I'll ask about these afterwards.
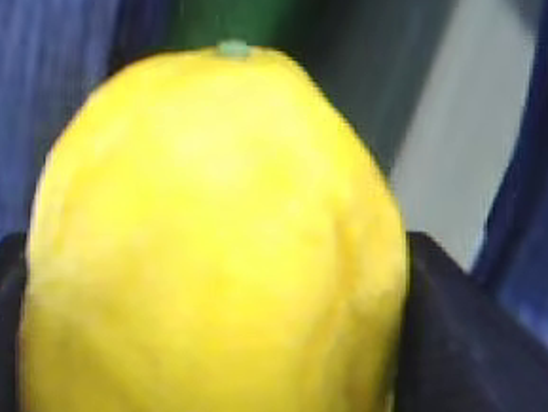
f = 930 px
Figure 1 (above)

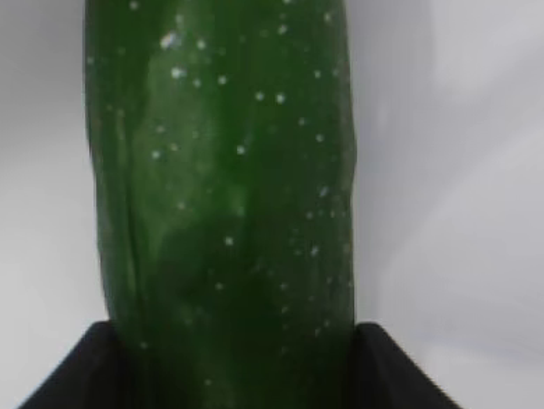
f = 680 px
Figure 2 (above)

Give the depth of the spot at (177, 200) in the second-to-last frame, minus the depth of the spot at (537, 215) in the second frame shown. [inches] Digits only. -2.1
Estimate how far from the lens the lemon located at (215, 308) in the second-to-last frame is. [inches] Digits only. 3.7
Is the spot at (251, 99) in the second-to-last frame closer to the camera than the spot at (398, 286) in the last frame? yes
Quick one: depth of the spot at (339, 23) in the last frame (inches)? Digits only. 4.2
